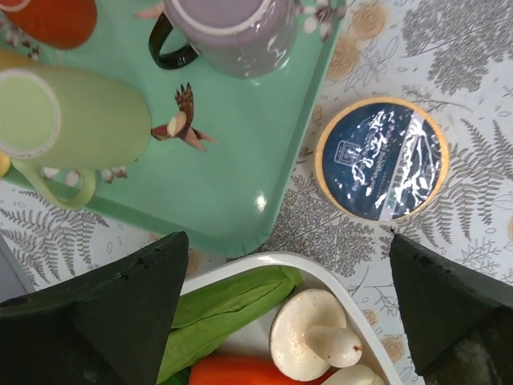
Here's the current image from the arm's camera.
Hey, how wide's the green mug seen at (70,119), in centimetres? around 9.7 cm
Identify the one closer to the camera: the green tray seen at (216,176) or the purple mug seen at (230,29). the purple mug
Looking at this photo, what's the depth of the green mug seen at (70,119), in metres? around 0.228 m
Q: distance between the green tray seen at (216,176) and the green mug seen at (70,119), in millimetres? around 126 mm
